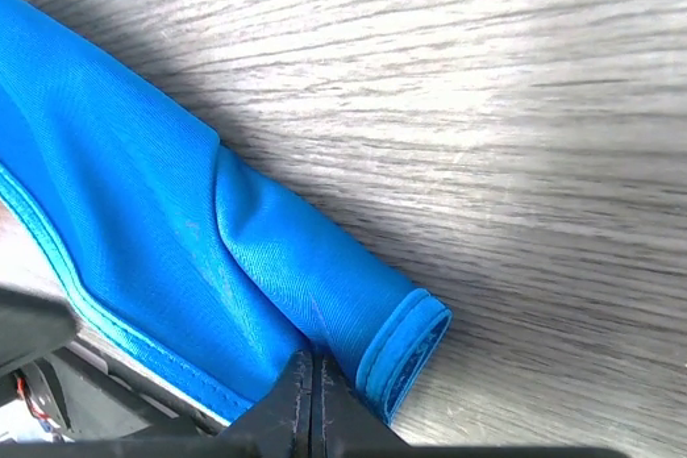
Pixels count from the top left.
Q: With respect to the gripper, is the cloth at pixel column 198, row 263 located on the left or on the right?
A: I'm going with left.
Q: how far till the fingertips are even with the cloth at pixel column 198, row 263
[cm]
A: It's 2.0 cm.
